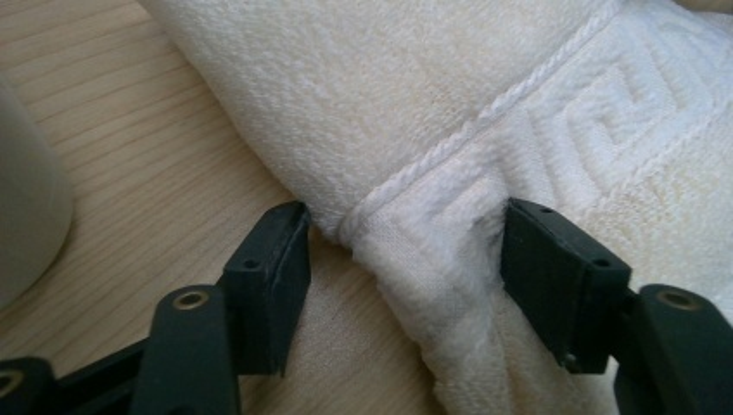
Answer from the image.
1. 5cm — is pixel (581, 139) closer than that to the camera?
no
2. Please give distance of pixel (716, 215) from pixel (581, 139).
roughly 4.3cm
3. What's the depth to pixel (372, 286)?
roughly 11.0cm
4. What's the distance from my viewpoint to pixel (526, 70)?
roughly 10.3cm
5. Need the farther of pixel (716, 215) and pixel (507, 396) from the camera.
pixel (716, 215)
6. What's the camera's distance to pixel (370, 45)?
roughly 9.3cm
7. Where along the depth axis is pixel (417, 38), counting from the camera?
roughly 9.7cm
